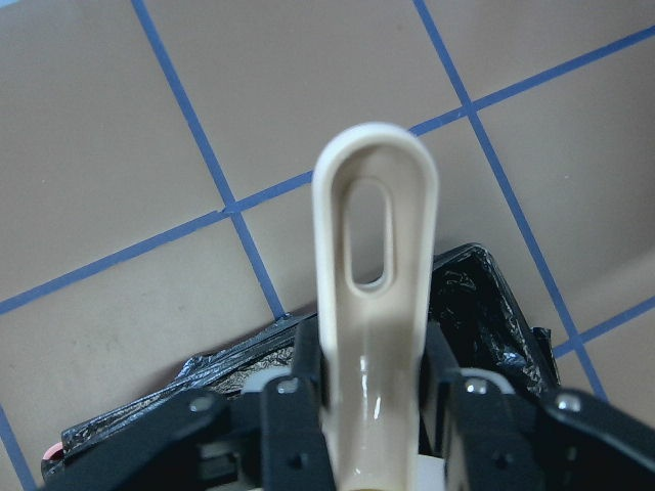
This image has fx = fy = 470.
Prompt: Which is nearer in depth, pixel <578, 442> or pixel <216, 46>?
Response: Pixel <578, 442>

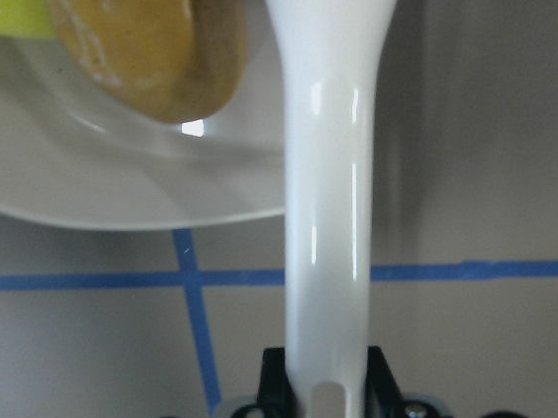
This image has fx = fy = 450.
Prompt: Which is nearer in depth, pixel <38, 236> or pixel <312, 392>?
Response: Pixel <312, 392>

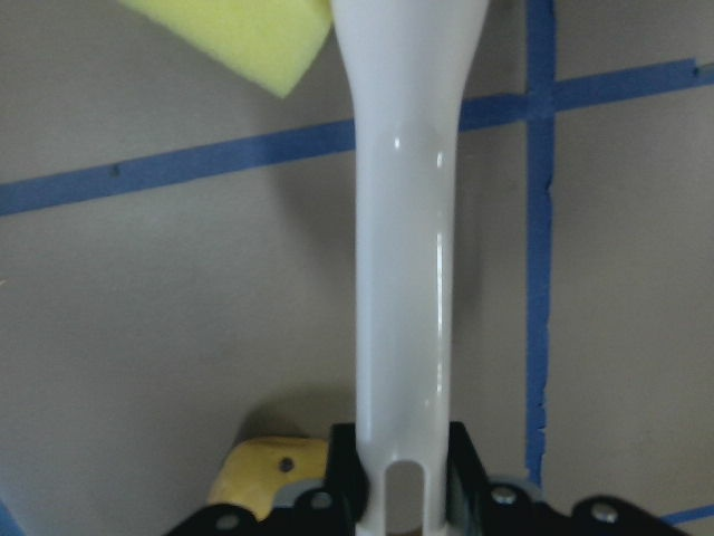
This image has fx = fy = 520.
Prompt: Which is nearer in depth, pixel <321, 518> or pixel <548, 408>?
Response: Pixel <321, 518>

